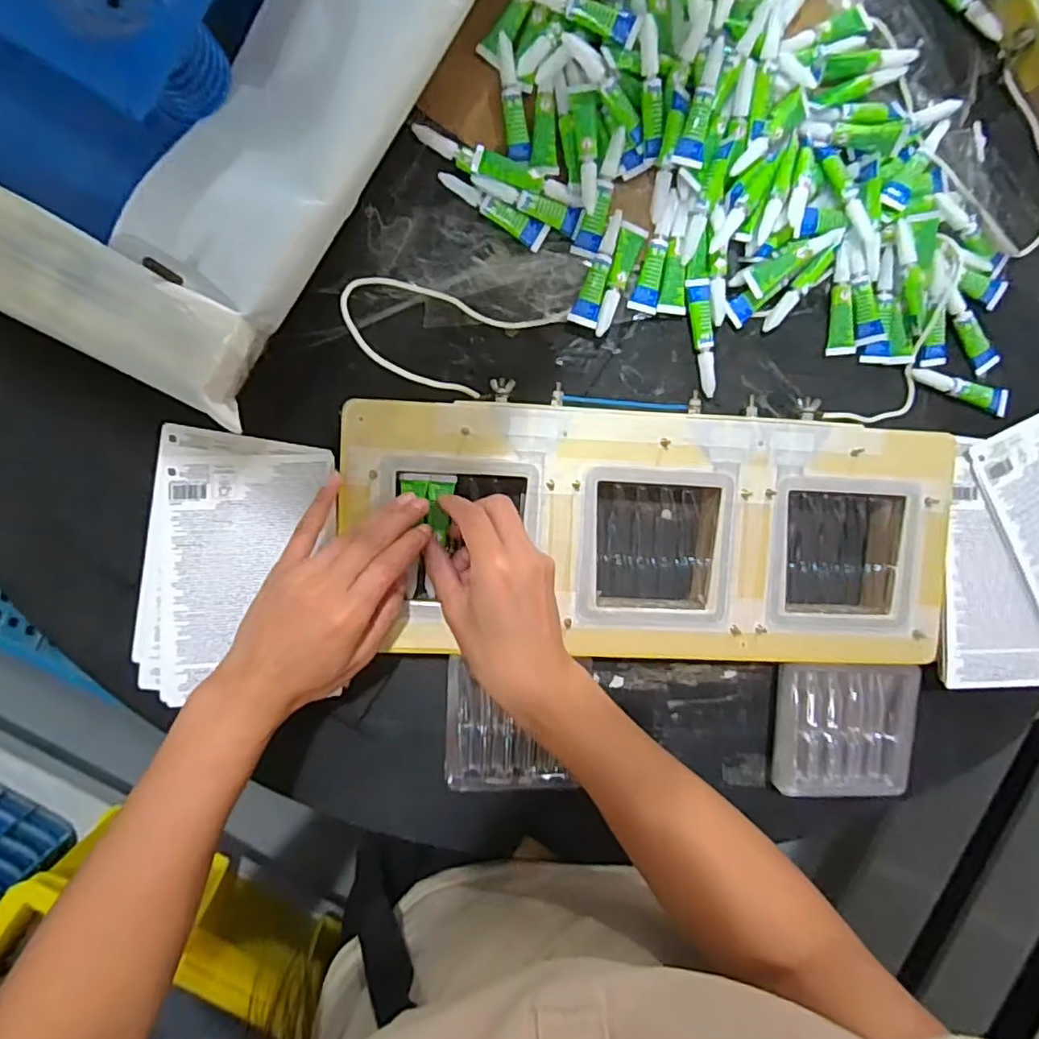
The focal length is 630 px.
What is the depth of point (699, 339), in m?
0.448
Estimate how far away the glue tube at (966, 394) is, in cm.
47.0
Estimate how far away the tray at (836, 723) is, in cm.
47.8
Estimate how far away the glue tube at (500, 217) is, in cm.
43.4
